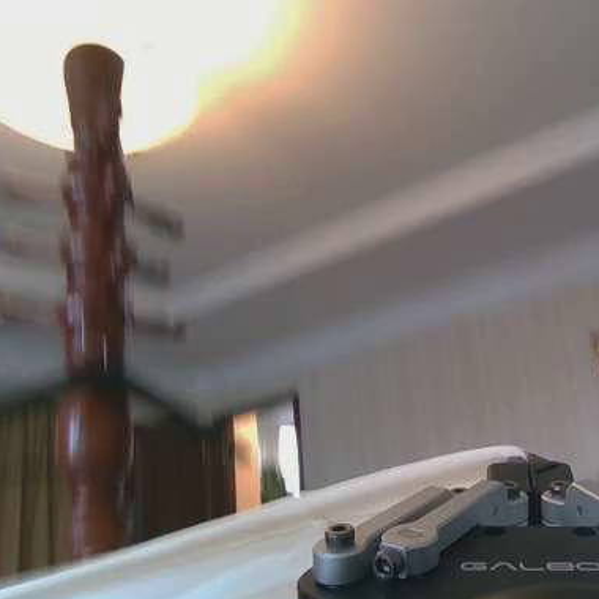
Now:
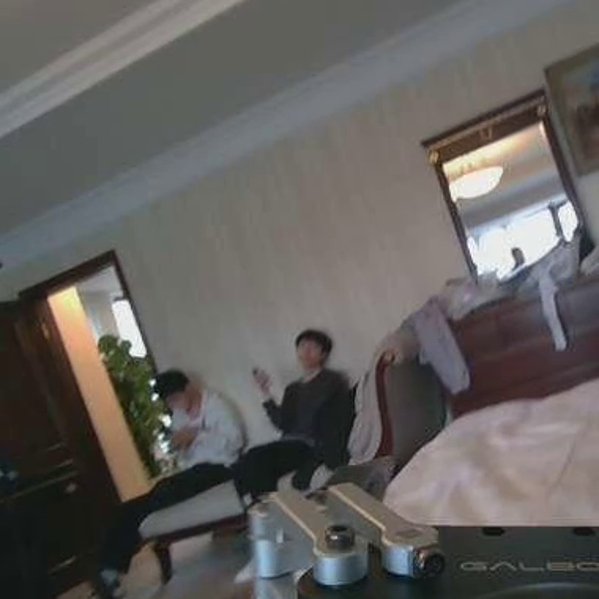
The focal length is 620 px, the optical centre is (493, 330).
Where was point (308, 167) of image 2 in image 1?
[479, 342]
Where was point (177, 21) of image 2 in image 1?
[400, 214]
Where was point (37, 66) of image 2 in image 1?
[284, 238]
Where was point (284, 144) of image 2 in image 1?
[463, 318]
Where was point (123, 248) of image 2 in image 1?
[304, 386]
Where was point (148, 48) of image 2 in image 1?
[372, 232]
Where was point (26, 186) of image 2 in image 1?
[245, 325]
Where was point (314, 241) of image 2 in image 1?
[472, 411]
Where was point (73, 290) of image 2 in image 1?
[253, 416]
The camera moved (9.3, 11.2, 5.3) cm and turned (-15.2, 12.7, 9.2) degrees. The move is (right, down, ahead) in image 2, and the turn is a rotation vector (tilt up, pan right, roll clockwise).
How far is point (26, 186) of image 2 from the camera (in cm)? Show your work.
Match in image 1: (245, 325)
Lens distortion: too large to triangulate
Depth by eye ≈ 370.7 cm
